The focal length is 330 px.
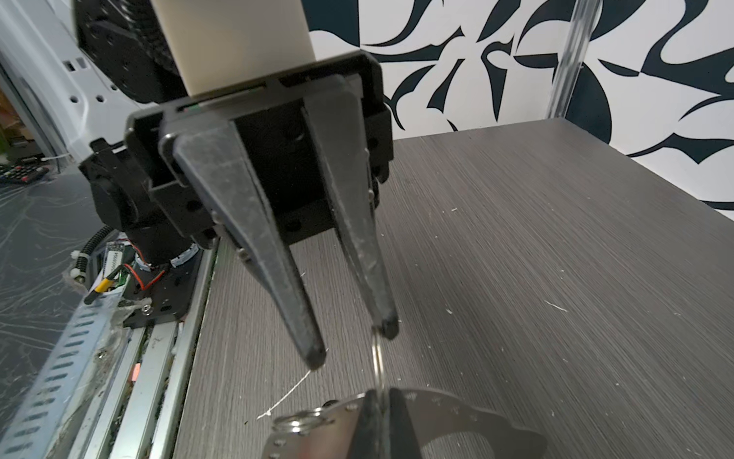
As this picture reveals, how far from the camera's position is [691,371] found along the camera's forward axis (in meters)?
0.287

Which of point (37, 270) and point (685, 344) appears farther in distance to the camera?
point (37, 270)

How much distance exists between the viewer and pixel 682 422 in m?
0.258

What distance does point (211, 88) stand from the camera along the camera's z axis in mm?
122

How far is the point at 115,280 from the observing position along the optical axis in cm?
41.8

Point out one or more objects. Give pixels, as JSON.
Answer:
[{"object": "thin grey holed sheet", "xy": [300, 449]}]

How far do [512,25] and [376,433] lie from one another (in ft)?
2.531

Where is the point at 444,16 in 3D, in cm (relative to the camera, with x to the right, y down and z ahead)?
(15.2, -38.4, 61.1)

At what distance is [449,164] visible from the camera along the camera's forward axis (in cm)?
59.1

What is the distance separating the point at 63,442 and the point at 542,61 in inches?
36.02

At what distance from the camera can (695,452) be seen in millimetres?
242

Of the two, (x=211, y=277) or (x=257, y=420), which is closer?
(x=257, y=420)

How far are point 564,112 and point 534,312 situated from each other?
601 mm

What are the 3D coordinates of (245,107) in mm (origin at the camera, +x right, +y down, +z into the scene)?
(-41, -40, 115)

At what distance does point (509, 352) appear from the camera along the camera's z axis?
1.029 ft

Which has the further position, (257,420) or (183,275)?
(183,275)

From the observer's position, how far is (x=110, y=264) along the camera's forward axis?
1.378 ft

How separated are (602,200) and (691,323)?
0.710ft
